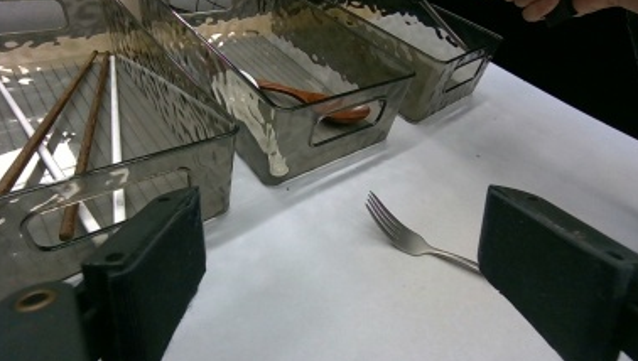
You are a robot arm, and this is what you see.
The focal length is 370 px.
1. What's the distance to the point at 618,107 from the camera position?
69.7 cm.
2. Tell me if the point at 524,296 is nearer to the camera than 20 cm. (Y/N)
Y.
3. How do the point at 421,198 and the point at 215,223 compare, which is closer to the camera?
The point at 215,223.
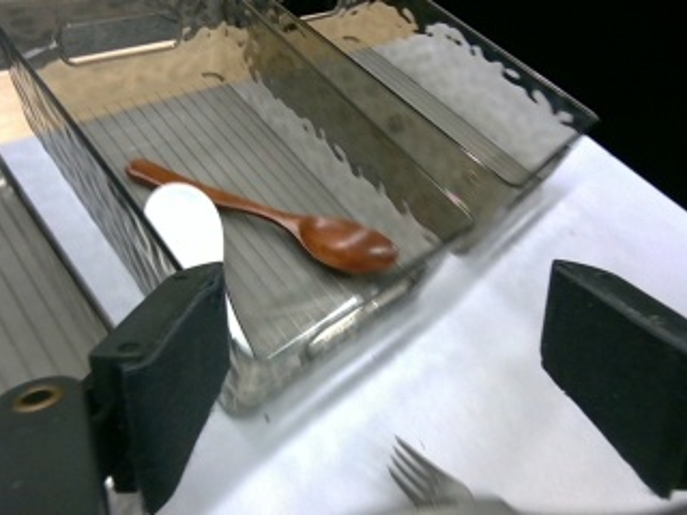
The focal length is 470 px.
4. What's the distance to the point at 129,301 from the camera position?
25.9 cm.
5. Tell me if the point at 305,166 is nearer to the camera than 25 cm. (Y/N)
N.
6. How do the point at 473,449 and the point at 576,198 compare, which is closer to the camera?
The point at 473,449.
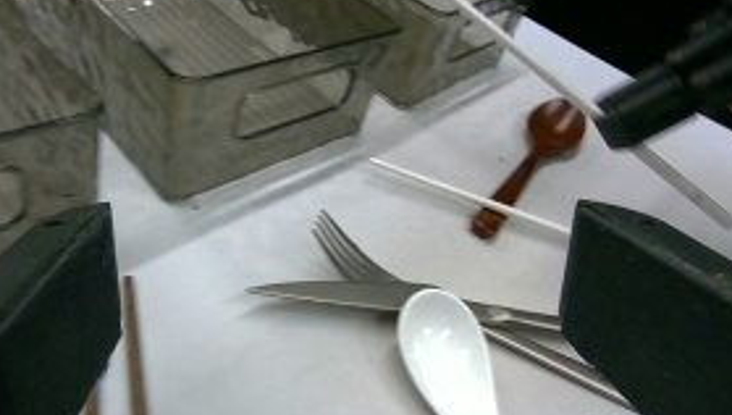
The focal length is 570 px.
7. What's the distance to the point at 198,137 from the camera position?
26.2 cm.
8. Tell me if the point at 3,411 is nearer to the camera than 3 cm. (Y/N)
N.
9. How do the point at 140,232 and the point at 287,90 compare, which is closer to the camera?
The point at 140,232.
